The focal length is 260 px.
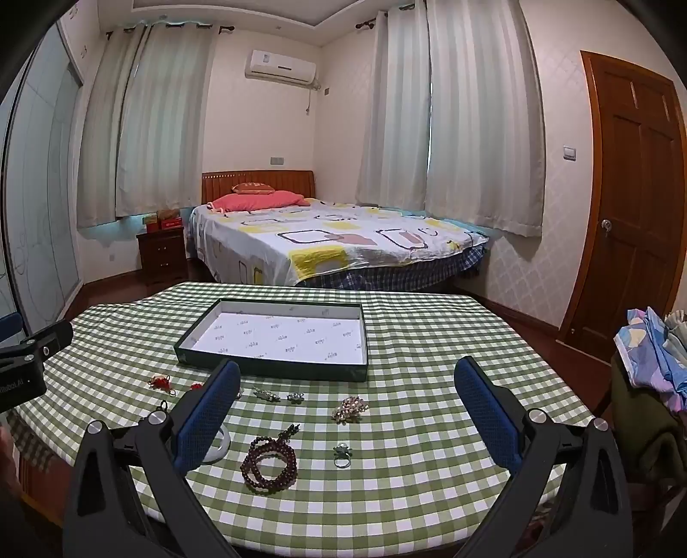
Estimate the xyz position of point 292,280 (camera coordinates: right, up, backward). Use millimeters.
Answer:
(-166, 24, -790)

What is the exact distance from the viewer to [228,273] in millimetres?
1321

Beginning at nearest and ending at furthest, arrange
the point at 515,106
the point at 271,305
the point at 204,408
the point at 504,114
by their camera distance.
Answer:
1. the point at 204,408
2. the point at 271,305
3. the point at 515,106
4. the point at 504,114

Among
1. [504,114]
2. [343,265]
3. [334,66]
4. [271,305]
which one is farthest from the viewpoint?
[334,66]

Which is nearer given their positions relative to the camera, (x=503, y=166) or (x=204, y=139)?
(x=503, y=166)

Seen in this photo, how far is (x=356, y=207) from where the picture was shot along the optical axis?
2327 mm

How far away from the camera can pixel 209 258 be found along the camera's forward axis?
5.485 ft

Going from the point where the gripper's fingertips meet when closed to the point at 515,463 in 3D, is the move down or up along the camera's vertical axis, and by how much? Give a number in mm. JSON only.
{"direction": "down", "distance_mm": 18}

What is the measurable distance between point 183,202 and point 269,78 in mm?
1730

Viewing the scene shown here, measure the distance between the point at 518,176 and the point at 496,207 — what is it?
0.285m

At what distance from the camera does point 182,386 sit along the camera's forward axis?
0.336m

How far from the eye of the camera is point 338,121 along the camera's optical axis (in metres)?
2.548

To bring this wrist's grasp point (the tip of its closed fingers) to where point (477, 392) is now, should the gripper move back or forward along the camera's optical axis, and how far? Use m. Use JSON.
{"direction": "back", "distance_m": 0.040}

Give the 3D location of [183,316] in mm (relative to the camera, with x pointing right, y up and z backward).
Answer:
(-384, -69, -535)

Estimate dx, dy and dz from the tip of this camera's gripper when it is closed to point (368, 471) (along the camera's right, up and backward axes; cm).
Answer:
(2.3, -16.9, -11.2)

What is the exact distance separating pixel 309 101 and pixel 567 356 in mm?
3644

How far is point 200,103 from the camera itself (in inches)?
71.04

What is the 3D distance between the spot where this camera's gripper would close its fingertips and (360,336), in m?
0.385

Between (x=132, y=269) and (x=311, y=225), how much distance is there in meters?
2.085

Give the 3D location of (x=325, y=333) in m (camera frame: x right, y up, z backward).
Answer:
(-0.042, -0.090, -0.518)

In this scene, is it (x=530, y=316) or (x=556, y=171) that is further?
(x=530, y=316)

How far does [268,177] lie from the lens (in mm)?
2673

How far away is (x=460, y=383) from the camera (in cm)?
10.5

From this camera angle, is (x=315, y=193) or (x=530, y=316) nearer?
(x=530, y=316)

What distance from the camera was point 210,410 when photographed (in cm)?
8.1

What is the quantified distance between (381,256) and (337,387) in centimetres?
72.7

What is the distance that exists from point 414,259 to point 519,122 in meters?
1.211
